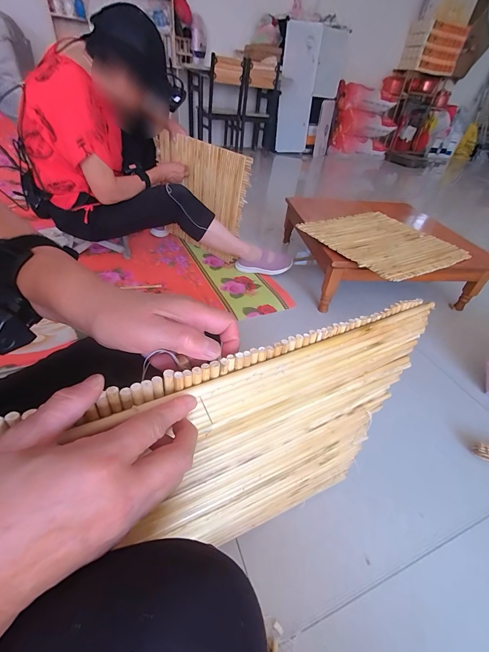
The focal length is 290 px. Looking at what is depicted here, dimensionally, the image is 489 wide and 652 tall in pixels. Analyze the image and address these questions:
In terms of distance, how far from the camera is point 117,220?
1.19 m

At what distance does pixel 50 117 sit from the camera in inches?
32.53

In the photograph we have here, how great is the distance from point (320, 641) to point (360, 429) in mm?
339

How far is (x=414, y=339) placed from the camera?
37.7 cm

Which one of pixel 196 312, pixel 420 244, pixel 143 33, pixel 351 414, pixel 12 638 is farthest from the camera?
pixel 420 244

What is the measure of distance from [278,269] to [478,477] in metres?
0.93

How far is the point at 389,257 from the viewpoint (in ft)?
3.24

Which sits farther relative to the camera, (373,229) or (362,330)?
(373,229)

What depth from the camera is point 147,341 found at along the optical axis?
0.20m

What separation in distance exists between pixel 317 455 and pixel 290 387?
0.731ft

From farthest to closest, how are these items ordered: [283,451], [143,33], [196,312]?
[143,33] > [283,451] > [196,312]

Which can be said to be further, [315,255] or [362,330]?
[315,255]

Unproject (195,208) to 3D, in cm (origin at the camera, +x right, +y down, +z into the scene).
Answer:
(-18.6, -44.2, 108.1)

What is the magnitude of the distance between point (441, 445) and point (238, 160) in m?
1.10

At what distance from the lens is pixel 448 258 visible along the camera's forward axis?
3.354ft

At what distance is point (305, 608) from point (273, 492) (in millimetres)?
227

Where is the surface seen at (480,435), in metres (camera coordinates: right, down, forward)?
(0.616, 0.287, 0.749)

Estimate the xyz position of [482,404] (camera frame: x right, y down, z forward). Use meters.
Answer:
(0.690, 0.228, 0.830)

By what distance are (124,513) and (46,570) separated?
0.126 feet

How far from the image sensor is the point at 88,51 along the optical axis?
1.07 m

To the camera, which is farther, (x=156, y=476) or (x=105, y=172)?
(x=105, y=172)

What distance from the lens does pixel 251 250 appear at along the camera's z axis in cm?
120.9

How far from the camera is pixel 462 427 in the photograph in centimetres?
75.9
